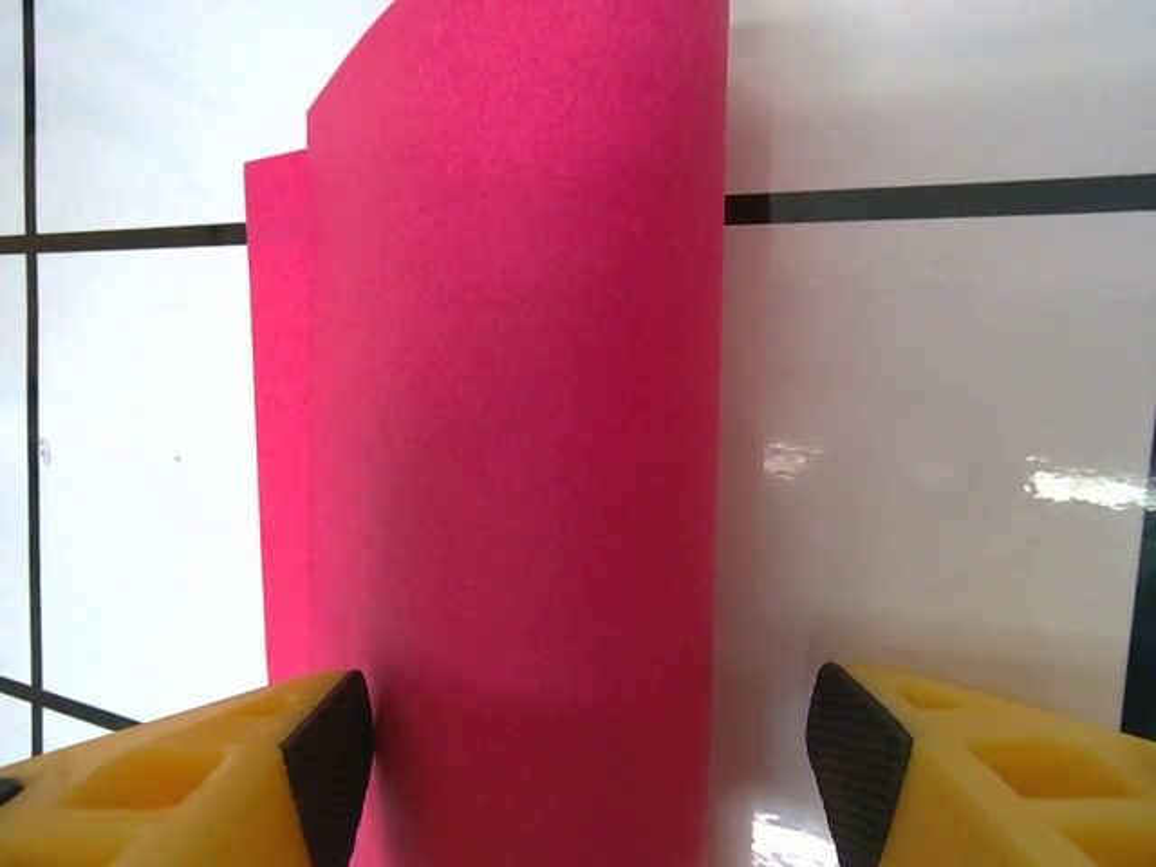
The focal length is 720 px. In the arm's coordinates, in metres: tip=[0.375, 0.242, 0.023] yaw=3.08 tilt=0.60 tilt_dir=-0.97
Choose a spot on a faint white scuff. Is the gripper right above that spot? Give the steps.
Faint white scuff: pixel (784, 459)
Spot straight below the gripper: (593, 704)
Offset right in the picture ≈ 0.023 m
Offset up in the picture ≈ 0.031 m
Picture right, in the arm's axes = (cos(yaw), sin(yaw)) = (cos(3.08), sin(3.08)) = (-0.998, 0.062)
Picture up, in the arm's axes = (-sin(yaw), cos(yaw)) = (-0.062, -0.998)
Move = offset right × picture right + offset up × picture up = 0.023 × (-0.998, 0.062) + 0.031 × (-0.062, -0.998) = (-0.025, -0.030) m
New position = tip + move = (0.375, 0.242) + (-0.025, -0.030) = (0.350, 0.212) m
Length of the move = √((-0.025)² + (-0.030)²) = 0.039 m
Lined up (within 0.02 m)? 0.039 ≥ 0.02, so no
